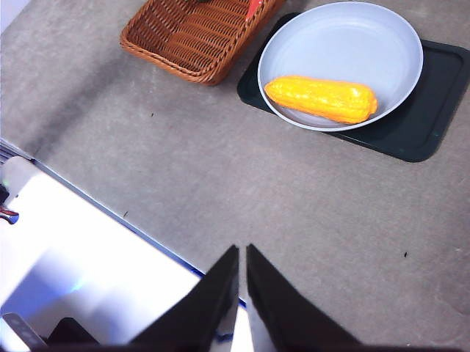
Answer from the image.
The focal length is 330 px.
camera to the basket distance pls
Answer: 21.3 inches.
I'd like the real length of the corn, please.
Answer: 5.2 inches.
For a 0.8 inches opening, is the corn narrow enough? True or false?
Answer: False.
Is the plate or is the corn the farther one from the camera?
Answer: The plate.
